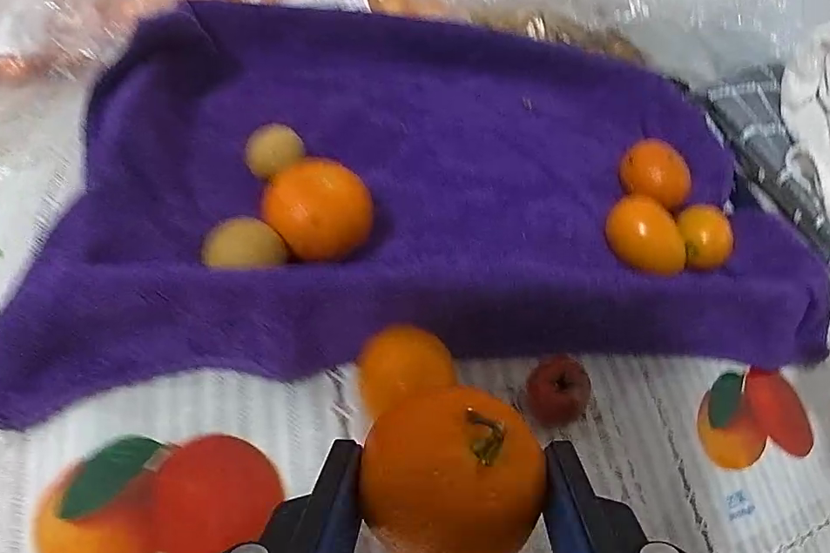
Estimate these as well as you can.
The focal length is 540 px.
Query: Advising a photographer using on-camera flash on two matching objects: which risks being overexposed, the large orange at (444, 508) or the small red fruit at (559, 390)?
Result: the large orange
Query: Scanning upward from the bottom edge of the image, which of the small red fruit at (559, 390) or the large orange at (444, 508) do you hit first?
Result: the large orange
